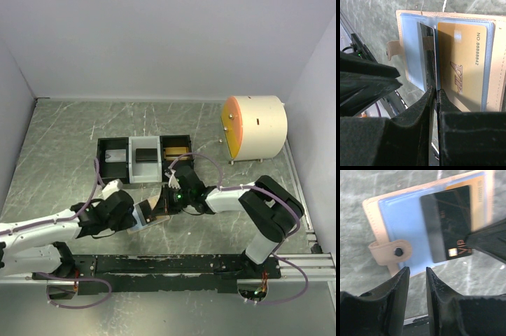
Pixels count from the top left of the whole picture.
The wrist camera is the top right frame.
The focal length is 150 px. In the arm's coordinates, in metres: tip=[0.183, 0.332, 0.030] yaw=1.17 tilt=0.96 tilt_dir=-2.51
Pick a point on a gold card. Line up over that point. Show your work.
Gold card: at (462, 65)
Where the gripper would land: (448, 85)
Error right in the picture ~ 0.018 m
Error up in the picture ~ 0.028 m
Picture right, in the arm's axes = (cos(yaw), sin(yaw)) = (cos(1.17), sin(1.17)) = (0.390, 0.921)
Picture up, in the arm's axes = (-sin(yaw), cos(yaw)) = (-0.921, 0.390)
Move = error right * picture right + error up * picture up = 0.018 * (0.390, 0.921) + 0.028 * (-0.921, 0.390) = (-0.019, 0.027) m
Goal = tip + move = (0.183, 0.332) + (-0.019, 0.027) = (0.164, 0.359) m
Distance to move = sqrt((-0.019)**2 + 0.027**2) = 0.033 m
Lined up to begin with (within 0.02 m)? 0.033 >= 0.02, so no
